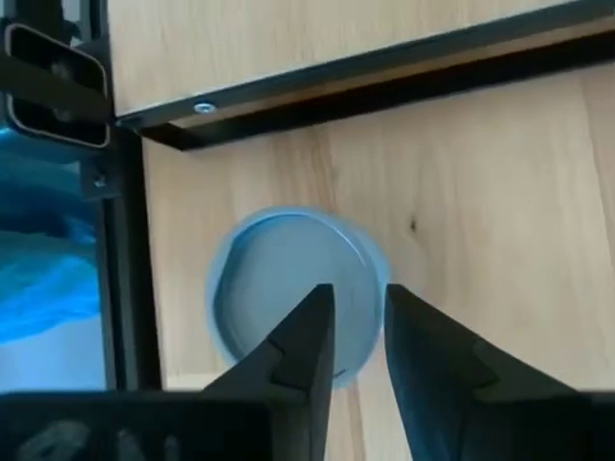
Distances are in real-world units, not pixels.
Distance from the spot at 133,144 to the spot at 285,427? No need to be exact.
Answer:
My estimate is 20 cm.
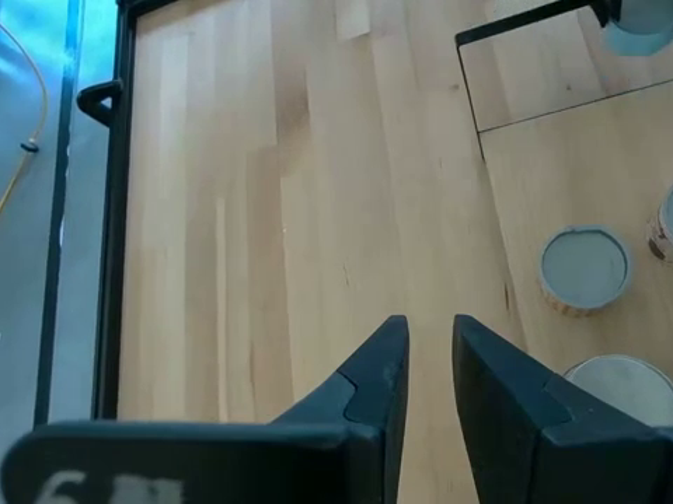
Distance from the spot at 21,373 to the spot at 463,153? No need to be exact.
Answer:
My estimate is 208 cm.
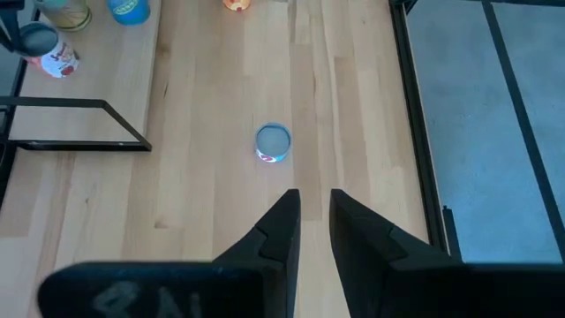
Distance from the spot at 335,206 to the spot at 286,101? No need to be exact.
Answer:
My estimate is 49 cm.
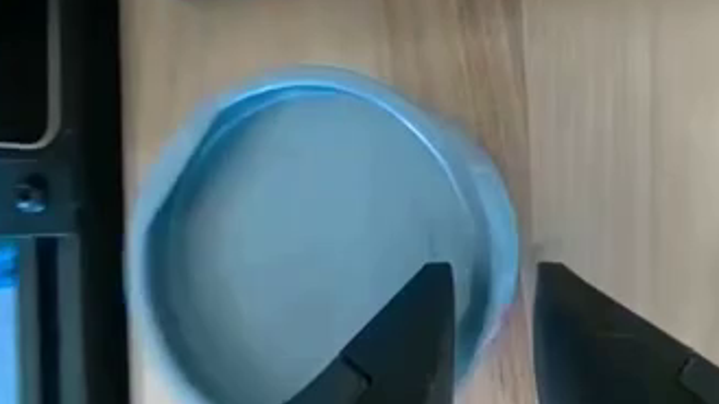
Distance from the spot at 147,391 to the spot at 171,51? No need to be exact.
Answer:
My estimate is 8 cm.
